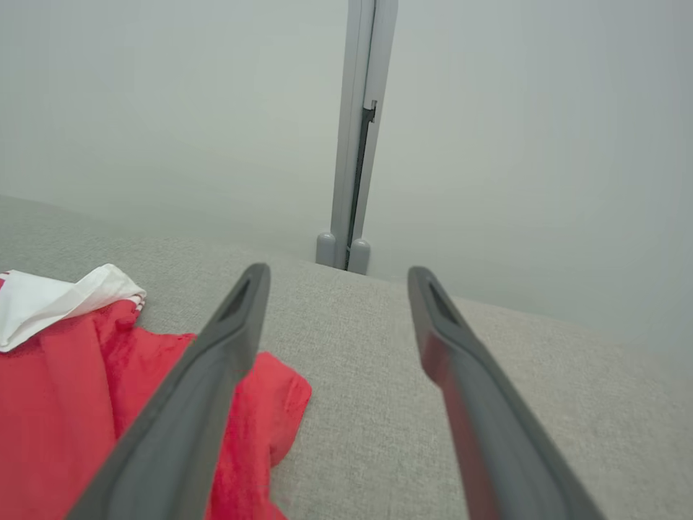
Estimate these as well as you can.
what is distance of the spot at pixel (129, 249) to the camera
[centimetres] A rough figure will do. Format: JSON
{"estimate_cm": 41}
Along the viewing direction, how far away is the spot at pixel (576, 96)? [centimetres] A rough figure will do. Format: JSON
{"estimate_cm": 47}
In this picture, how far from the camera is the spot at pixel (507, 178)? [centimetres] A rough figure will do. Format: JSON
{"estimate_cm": 56}
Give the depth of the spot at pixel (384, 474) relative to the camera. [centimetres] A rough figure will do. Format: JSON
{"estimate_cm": 23}
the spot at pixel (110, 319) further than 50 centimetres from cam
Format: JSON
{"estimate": false}
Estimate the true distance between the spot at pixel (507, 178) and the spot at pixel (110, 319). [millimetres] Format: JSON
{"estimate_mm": 554}
